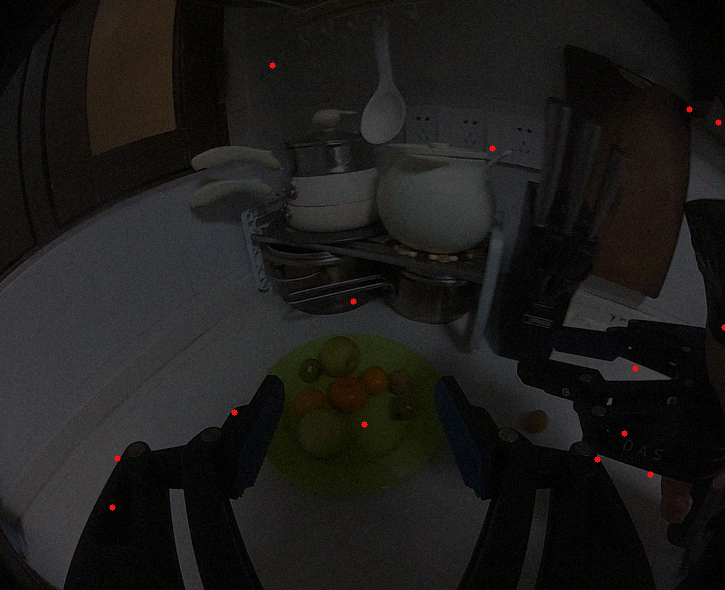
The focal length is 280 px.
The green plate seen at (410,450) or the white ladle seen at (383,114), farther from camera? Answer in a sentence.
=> Given the green plate seen at (410,450) and the white ladle seen at (383,114), the farther one from the lens is the white ladle.
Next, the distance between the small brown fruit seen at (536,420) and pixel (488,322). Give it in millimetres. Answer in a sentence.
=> Measured in 3D, the distance from the small brown fruit seen at (536,420) to pixel (488,322) is 206 mm.
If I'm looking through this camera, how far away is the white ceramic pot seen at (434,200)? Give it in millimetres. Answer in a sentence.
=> Looking through the camera, the white ceramic pot seen at (434,200) is about 282 mm away.
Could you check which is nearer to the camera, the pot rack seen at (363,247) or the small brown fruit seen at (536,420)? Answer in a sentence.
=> When the pot rack seen at (363,247) and the small brown fruit seen at (536,420) are compared by distance to the camera, the closer is the small brown fruit.
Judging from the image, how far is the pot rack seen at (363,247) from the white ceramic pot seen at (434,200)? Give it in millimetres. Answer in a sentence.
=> The pot rack seen at (363,247) and the white ceramic pot seen at (434,200) are 124 mm apart.
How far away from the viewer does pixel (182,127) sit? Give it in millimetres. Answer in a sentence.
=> The depth of pixel (182,127) is 341 mm.
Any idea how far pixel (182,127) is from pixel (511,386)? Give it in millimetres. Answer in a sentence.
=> distance from pixel (182,127) to pixel (511,386) is roughly 667 mm
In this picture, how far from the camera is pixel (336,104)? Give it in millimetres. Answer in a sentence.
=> Pixel (336,104) is at a depth of 392 mm.
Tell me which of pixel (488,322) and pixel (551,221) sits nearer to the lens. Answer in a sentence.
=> Of pixel (488,322) and pixel (551,221), the camera is closer to pixel (551,221).
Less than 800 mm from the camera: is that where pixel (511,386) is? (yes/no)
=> yes
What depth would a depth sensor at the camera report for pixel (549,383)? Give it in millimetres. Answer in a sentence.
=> The depth at pixel (549,383) is 121 mm.
